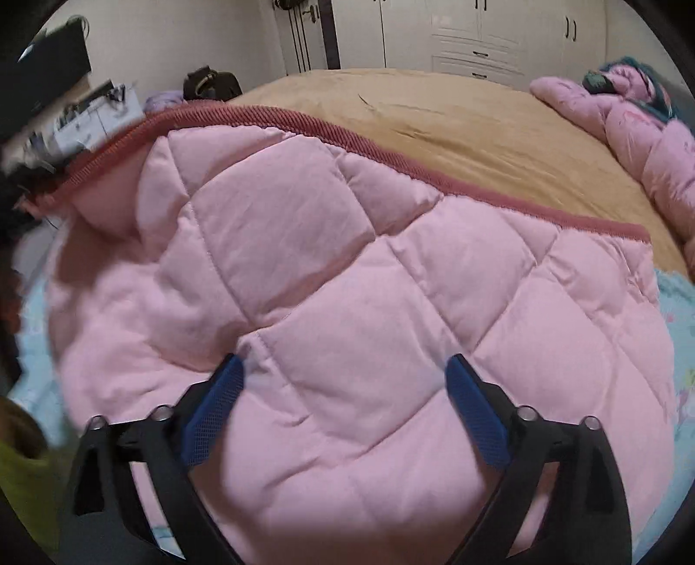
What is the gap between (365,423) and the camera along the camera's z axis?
0.305ft

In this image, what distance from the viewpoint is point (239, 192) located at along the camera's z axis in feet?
0.374

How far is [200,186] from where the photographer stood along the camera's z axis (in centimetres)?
11.1

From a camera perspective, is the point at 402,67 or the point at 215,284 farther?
the point at 402,67

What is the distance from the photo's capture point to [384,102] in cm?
59.6

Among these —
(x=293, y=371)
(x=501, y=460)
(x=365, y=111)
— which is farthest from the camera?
(x=365, y=111)

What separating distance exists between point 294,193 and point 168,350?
0.319 ft

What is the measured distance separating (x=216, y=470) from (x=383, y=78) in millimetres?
1234

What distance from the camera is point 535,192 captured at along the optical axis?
304 millimetres

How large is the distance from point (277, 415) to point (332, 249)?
0.076 metres

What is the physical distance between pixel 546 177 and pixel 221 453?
53.4 centimetres

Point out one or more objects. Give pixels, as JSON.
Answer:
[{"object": "ribbed dusty-pink hem", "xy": [385, 155]}]

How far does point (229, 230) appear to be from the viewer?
0.112m

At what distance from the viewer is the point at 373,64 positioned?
5.510 ft

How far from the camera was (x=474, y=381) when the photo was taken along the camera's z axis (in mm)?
83

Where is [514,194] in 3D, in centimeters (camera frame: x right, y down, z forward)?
(23.5, -12.7, 30.1)

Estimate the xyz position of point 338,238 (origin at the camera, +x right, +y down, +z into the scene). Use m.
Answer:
(-0.003, -0.022, 0.123)

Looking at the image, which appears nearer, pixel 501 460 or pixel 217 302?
pixel 501 460
